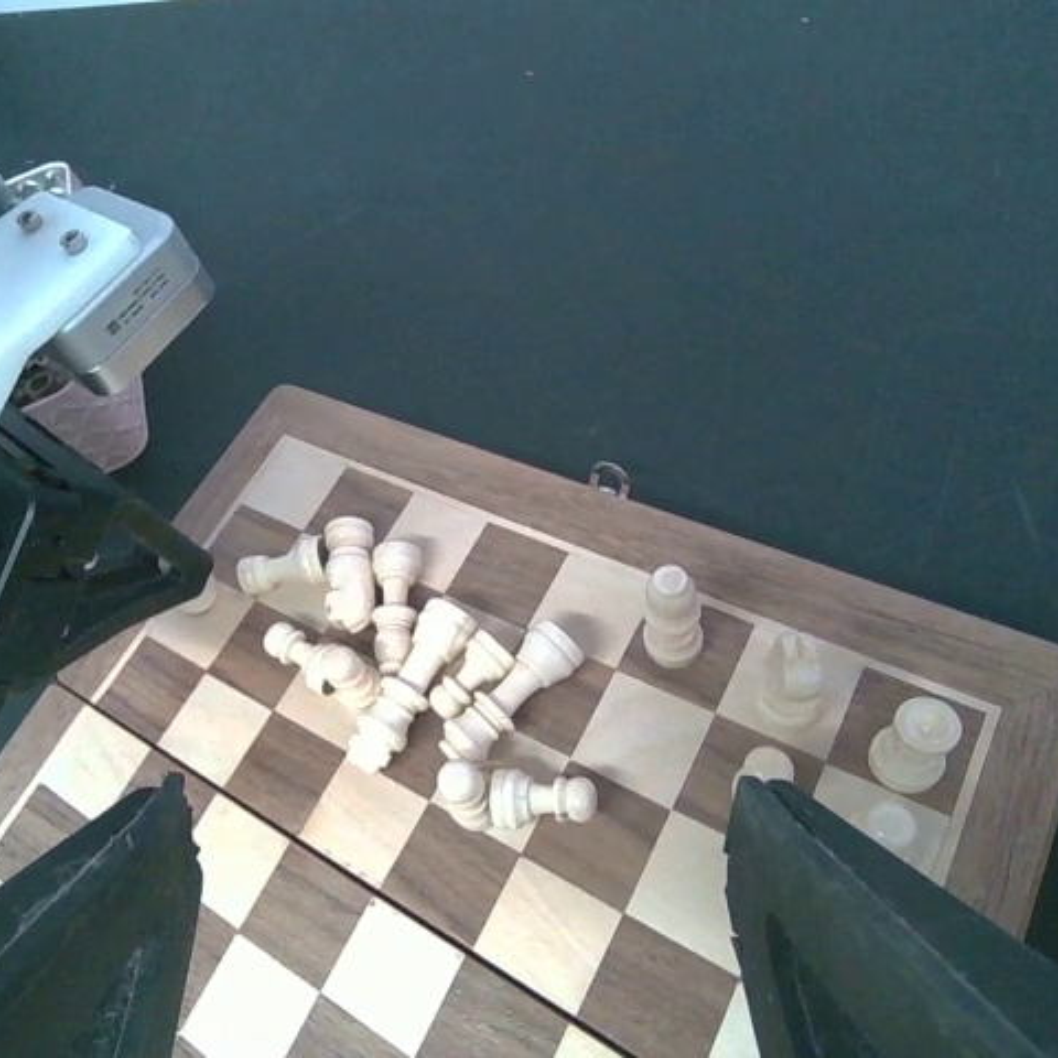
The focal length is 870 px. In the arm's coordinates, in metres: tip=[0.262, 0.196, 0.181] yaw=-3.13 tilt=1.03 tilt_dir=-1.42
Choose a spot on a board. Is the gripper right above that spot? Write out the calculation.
Board: pixel (549, 937)
Spot straight below the gripper: (595, 964)
Offset right in the picture: about -0.011 m
Offset up in the picture: about 0.007 m
Picture right, in the arm's axes = (cos(yaw), sin(yaw)) = (cos(-3.13), sin(-3.13)) = (-1.000, -0.012)
Picture up, in the arm's axes = (-sin(yaw), cos(yaw)) = (0.012, -1.000)
Move = offset right * picture right + offset up * picture up = -0.011 * (-1.000, -0.012) + 0.007 * (0.012, -1.000) = (0.011, -0.007) m
Target = tip + move = (0.262, 0.196) + (0.011, -0.007) = (0.273, 0.189) m
Length of the move = sqrt(0.011^2 + (-0.007)^2) = 0.013 m
Lined up (within 0.02 m)? 0.013 < 0.02, so yes
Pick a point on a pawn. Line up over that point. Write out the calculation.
Pawn: pixel (673, 638)
Spot straight below the gripper: (595, 964)
Offset right in the picture: about 0.030 m
Offset up in the picture: about 0.081 m
Picture right, in the arm's axes = (cos(yaw), sin(yaw)) = (cos(-3.13), sin(-3.13)) = (-1.000, -0.012)
Picture up, in the arm's axes = (-sin(yaw), cos(yaw)) = (0.012, -1.000)
Move = offset right * picture right + offset up * picture up = 0.030 * (-1.000, -0.012) + 0.081 * (0.012, -1.000) = (-0.029, -0.081) m
Target = tip + move = (0.262, 0.196) + (-0.029, -0.081) = (0.233, 0.115) m
Length of the move = sqrt((-0.029)^2 + (-0.081)^2) = 0.086 m
Lined up to begin with (within 0.02 m)? 0.086 >= 0.02, so no
